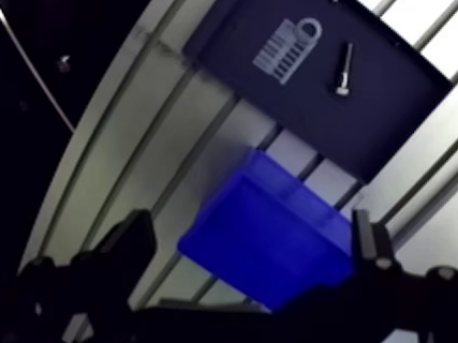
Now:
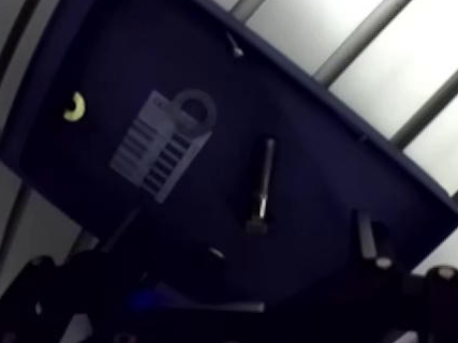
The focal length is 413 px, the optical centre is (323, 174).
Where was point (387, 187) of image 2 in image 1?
[411, 73]
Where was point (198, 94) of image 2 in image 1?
[312, 21]
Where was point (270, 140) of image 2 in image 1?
[350, 44]
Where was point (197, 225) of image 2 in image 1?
[304, 97]
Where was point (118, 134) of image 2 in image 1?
[261, 43]
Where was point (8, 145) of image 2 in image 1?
[193, 44]
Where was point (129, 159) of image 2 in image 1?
[266, 58]
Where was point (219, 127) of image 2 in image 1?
[321, 38]
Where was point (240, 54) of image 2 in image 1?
[336, 0]
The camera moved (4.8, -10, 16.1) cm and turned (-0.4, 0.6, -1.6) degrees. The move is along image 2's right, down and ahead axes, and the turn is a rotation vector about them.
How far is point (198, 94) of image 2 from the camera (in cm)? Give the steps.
In image 1: (312, 21)
Lens distortion: too large to triangulate
Estimated depth: about 18.1 cm
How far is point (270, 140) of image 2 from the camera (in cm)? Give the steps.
In image 1: (350, 44)
Lens distortion: too large to triangulate
Estimated depth: about 18.7 cm
